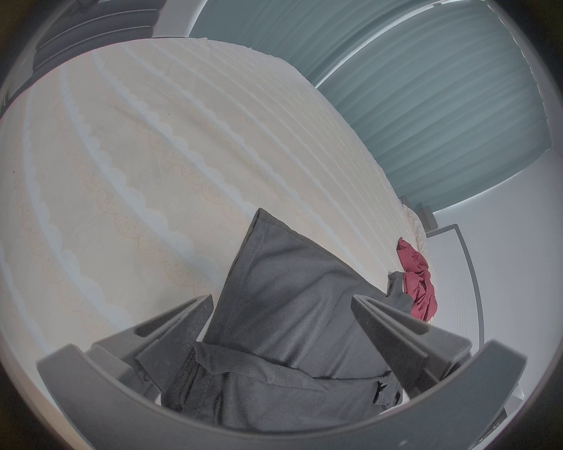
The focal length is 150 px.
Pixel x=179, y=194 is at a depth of 4.9 inches.
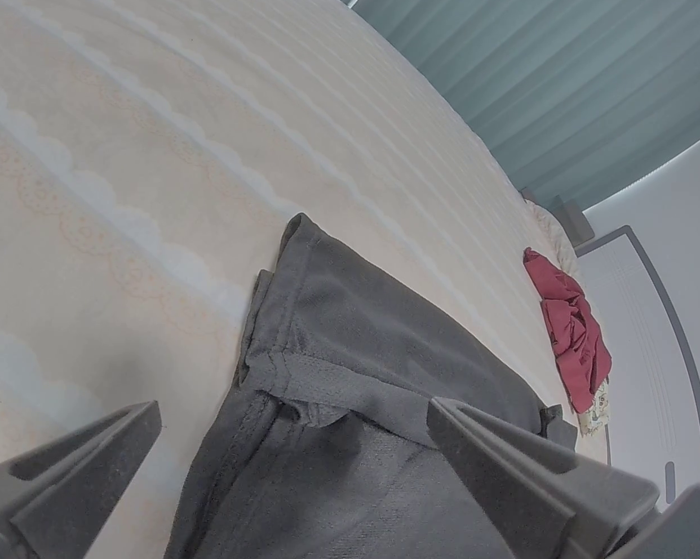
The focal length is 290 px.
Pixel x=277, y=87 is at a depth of 9.4 inches.
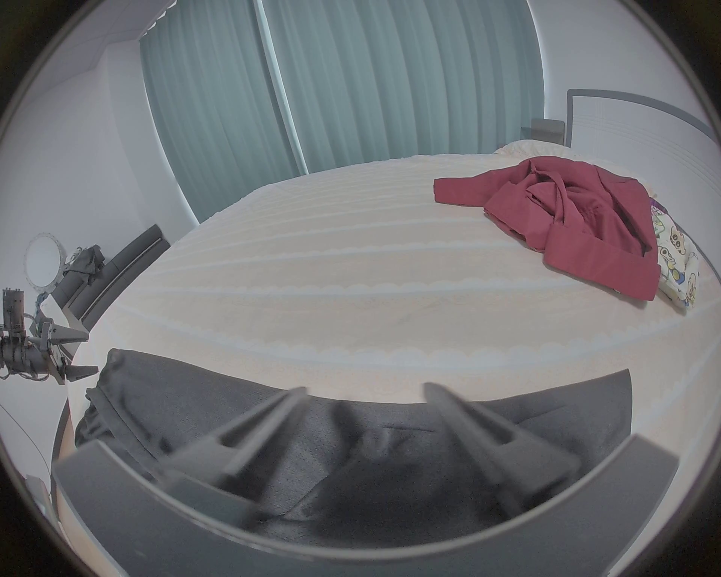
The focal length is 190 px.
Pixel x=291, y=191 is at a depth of 28.6 inches.
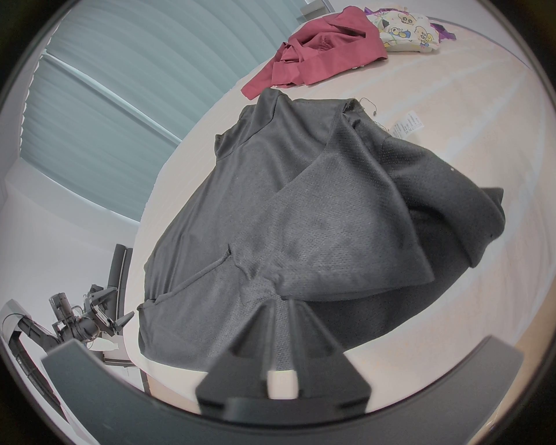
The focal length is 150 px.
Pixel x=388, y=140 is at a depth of 2.9 inches.
